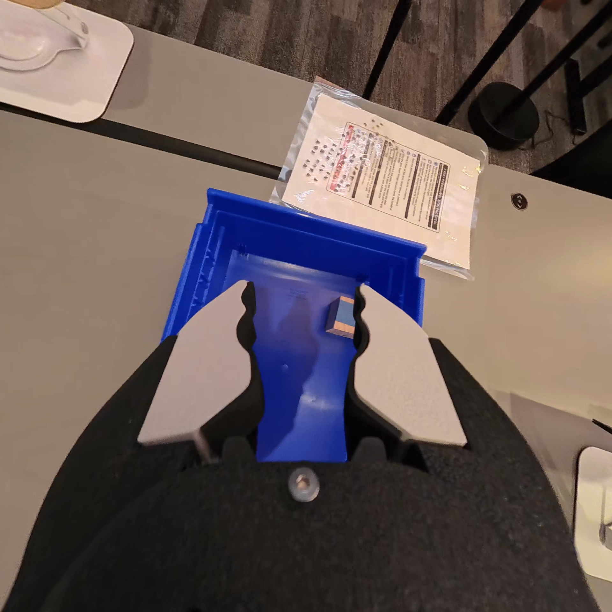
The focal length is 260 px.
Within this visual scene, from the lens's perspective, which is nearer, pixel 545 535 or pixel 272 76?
pixel 545 535

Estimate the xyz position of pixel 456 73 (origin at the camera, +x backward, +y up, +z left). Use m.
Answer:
(-1.485, 1.347, -0.873)

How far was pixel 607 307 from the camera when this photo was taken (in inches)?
17.86

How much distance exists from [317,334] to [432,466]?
264mm

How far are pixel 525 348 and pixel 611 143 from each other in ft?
1.81

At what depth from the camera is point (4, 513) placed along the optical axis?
23.7cm

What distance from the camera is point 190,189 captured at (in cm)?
32.7

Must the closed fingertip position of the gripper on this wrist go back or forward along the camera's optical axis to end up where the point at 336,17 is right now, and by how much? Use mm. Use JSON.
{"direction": "forward", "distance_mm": 1261}

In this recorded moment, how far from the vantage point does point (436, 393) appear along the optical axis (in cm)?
7.1

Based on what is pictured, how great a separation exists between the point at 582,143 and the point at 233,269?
84.0cm

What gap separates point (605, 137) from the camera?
55.5 cm

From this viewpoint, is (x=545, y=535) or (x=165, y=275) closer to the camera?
(x=545, y=535)

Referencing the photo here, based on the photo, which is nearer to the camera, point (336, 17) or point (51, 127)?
point (51, 127)

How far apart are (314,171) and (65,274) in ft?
1.07

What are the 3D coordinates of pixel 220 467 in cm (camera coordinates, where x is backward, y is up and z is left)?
(-5.1, -3.2, 1.7)

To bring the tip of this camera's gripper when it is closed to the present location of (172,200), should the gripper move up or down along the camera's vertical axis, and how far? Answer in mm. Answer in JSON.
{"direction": "up", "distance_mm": 121}

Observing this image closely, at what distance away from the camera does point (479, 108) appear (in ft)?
4.45

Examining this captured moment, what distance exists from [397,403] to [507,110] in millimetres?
1958

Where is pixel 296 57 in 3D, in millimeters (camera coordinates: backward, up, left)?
(-1302, 1260, 46)

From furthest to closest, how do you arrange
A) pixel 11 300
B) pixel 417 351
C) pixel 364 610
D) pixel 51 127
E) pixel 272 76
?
pixel 272 76 → pixel 51 127 → pixel 11 300 → pixel 417 351 → pixel 364 610

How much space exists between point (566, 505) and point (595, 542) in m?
0.06

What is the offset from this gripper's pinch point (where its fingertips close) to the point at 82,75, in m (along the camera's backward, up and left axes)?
(-0.182, 0.281, 0.282)

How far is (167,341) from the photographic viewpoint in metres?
0.09

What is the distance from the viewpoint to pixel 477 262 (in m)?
0.39

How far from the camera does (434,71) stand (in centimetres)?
145.4

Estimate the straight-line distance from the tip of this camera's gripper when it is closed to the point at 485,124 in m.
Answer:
1.81

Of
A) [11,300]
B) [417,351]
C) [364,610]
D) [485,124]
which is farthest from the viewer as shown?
[485,124]
